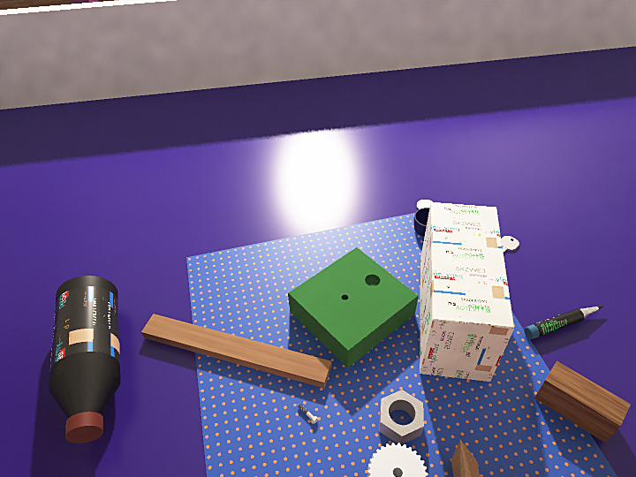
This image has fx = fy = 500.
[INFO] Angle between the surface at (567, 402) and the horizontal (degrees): 90
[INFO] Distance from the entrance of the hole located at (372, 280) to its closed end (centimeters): 0.7
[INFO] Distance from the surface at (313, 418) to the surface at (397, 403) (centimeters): 8.0
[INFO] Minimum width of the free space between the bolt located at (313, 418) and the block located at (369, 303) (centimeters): 6.0
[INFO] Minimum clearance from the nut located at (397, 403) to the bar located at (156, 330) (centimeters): 5.7
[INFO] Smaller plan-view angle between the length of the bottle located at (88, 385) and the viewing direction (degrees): 15
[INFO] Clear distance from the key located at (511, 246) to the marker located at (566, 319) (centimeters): 10.0
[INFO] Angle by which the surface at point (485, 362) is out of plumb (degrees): 0
